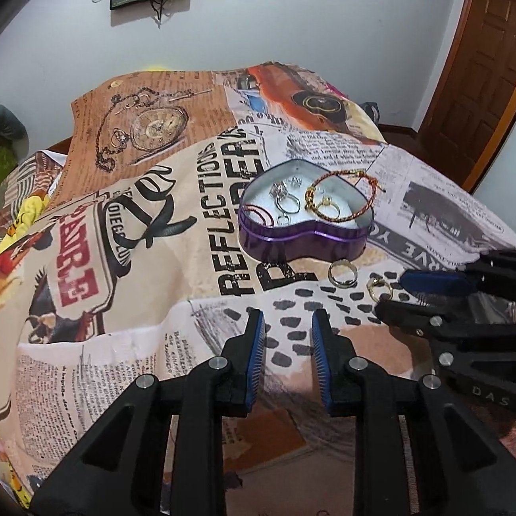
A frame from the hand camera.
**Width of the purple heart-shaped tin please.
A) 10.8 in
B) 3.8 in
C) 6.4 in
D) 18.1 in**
B

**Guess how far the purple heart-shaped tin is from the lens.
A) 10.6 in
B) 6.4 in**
B

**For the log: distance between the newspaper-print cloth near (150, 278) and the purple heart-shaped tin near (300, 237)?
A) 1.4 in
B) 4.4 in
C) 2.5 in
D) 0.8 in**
B

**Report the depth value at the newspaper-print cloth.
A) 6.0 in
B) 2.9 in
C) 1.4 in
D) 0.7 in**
A

